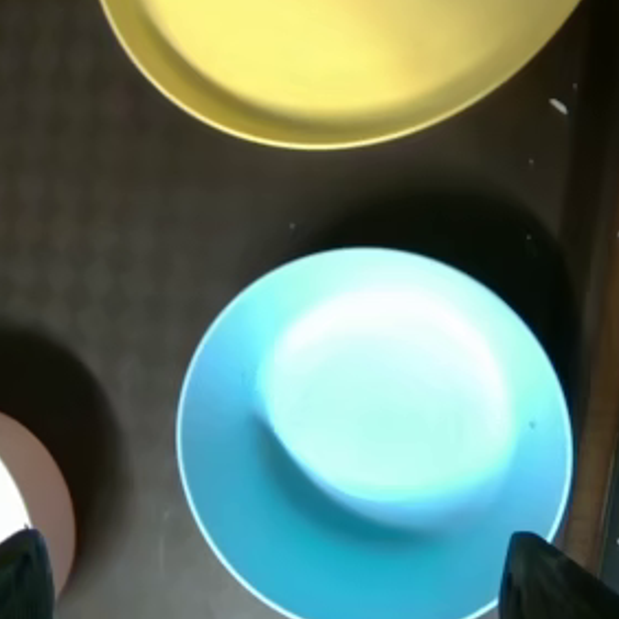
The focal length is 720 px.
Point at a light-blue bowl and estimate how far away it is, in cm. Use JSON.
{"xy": [374, 426], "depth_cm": 26.0}
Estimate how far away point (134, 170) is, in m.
0.282
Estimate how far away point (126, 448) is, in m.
0.289
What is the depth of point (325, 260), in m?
0.230
